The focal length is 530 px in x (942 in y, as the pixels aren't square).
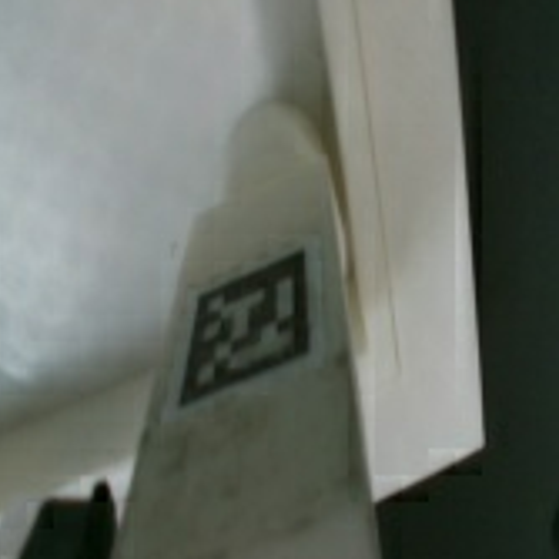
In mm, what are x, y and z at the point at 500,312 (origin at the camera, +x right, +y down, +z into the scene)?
(69, 6, 163)

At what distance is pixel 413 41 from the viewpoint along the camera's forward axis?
11.3 cm

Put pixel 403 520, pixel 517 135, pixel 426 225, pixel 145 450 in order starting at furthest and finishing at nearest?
pixel 403 520 → pixel 517 135 → pixel 426 225 → pixel 145 450

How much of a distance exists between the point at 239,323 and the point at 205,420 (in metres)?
0.015

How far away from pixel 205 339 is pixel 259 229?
2.3 cm

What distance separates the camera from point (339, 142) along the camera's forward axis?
0.391ft

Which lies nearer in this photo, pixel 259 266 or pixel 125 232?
pixel 259 266

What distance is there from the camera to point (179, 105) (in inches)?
5.61

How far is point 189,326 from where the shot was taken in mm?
93

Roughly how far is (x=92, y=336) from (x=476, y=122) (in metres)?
0.117

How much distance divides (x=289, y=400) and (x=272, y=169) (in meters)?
0.062

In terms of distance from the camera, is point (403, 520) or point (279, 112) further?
point (403, 520)

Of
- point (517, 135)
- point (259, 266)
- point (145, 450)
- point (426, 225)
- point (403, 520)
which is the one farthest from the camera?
point (403, 520)

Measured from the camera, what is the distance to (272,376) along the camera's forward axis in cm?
7.7

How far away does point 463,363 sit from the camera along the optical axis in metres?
0.133

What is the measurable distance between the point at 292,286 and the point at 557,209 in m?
0.105

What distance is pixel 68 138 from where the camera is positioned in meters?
0.144

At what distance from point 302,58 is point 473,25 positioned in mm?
47

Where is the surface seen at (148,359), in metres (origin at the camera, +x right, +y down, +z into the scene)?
(-0.039, 0.014, 0.161)

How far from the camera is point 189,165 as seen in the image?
14.7cm

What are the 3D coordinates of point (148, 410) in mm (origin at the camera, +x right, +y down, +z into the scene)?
(-20, 11, 82)

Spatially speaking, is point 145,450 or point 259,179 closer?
point 145,450

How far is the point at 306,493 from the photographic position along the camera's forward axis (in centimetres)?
6.1
